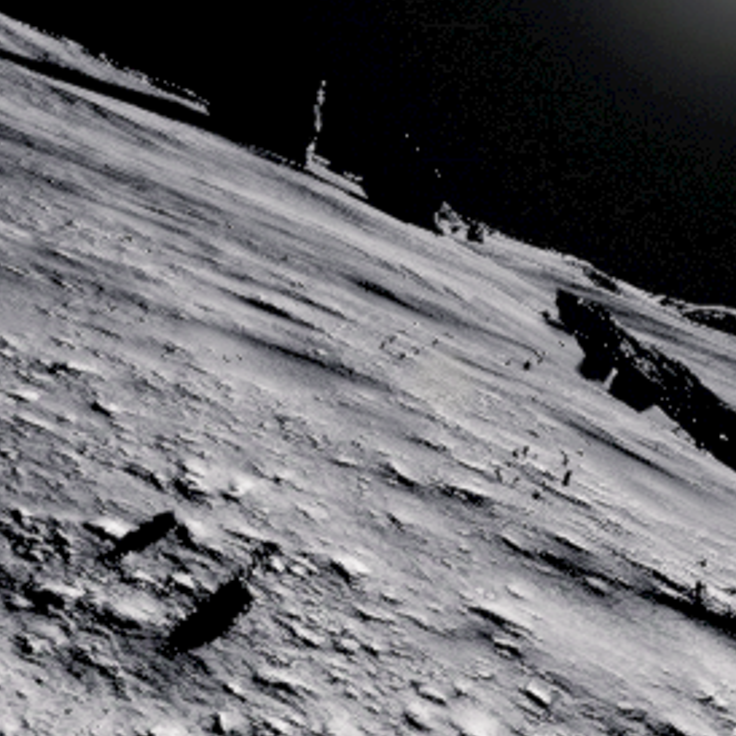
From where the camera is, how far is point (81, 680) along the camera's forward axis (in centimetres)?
115

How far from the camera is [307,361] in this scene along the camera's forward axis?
13.3 ft

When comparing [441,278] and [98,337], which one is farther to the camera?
[441,278]

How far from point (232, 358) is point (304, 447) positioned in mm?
975

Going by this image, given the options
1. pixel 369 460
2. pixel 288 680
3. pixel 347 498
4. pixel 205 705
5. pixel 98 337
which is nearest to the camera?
pixel 205 705

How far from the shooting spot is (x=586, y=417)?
249 inches

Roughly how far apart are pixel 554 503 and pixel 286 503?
139 centimetres

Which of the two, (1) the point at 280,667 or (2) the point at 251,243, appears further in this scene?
(2) the point at 251,243

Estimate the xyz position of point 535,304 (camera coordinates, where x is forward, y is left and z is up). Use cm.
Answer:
(2702, -501, 165)

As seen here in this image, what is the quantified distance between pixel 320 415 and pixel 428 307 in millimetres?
6552

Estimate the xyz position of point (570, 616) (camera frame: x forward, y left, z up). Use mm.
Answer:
(2061, -502, -616)

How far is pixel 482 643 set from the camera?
1735 millimetres

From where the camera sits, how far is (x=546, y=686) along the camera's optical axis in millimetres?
1643

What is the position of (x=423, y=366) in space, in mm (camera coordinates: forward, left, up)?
(5507, -340, -31)

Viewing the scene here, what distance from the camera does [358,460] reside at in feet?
9.02

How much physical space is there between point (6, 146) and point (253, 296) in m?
5.94

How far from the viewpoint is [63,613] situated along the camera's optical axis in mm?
1305

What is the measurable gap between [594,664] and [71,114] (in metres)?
25.8

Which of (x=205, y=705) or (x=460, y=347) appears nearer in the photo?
(x=205, y=705)

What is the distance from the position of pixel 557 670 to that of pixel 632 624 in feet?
1.68

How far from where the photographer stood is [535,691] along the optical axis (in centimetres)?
160

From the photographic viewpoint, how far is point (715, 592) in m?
2.95

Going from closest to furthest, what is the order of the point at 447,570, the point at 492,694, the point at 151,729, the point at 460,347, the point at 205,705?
the point at 151,729
the point at 205,705
the point at 492,694
the point at 447,570
the point at 460,347
